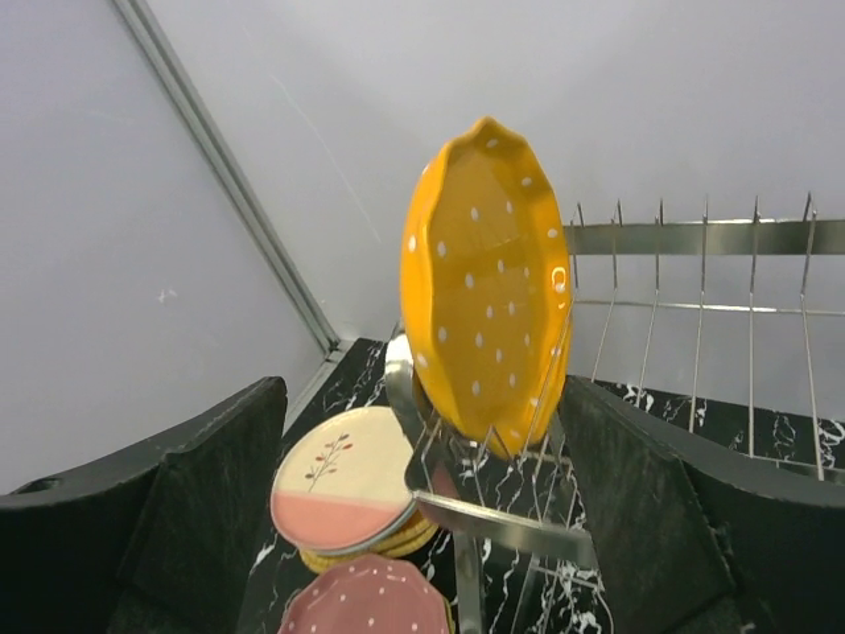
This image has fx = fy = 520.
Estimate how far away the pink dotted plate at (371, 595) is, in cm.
60.5
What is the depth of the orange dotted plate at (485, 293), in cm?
28.3
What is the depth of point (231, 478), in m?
0.110
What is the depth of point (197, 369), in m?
0.804
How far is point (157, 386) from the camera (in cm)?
75.4
